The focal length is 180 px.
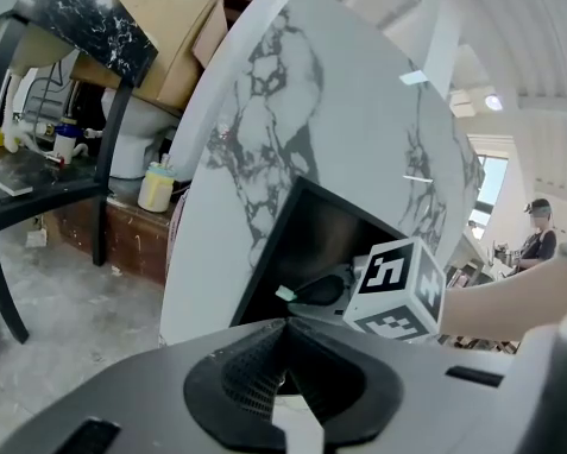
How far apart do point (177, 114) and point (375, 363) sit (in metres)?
1.136

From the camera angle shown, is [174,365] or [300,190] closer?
[174,365]

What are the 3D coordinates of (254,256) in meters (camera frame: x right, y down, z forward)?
(-0.031, 0.032, 0.192)

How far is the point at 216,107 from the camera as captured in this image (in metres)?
0.767

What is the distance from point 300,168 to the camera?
0.566 ft

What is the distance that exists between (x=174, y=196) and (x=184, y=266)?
697 mm

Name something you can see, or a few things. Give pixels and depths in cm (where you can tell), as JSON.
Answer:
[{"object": "cardboard box", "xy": [176, 37]}, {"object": "yellowish tub", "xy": [156, 188], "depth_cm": 55.5}, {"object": "dark cap", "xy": [539, 206]}, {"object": "low brown wooden cabinet", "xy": [133, 250], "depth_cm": 58.0}]

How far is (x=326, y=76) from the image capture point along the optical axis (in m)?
0.147

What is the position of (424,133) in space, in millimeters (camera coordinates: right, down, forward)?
(185, -125, 186)

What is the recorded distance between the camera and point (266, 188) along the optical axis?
0.566 feet

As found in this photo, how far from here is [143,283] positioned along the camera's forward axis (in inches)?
23.66

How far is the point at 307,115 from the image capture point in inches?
6.19

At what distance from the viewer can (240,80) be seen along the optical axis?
13.5 centimetres

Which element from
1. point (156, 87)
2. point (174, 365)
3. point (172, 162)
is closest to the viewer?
point (174, 365)

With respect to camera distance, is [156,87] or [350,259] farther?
[156,87]

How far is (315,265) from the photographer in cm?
20.6

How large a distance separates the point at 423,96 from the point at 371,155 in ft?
0.406

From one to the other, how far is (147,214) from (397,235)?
73.7 cm
